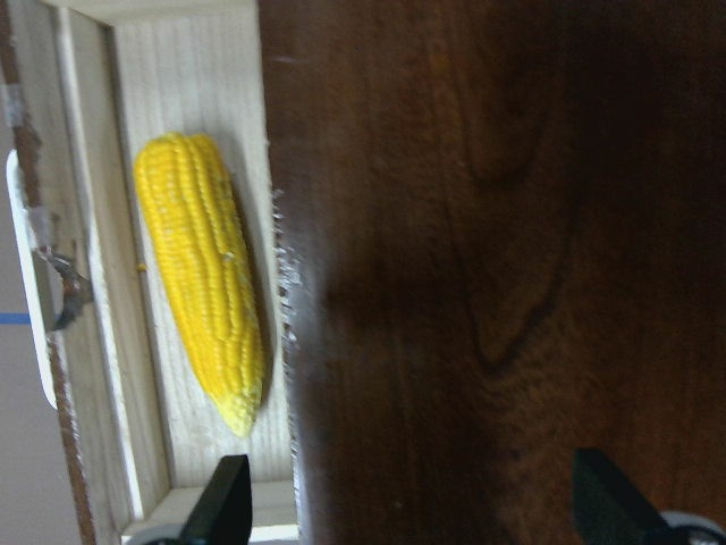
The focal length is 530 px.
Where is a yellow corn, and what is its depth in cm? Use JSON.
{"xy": [179, 173], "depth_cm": 27.7}
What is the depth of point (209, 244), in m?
0.28
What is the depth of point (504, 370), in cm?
18.1
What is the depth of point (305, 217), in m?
0.17
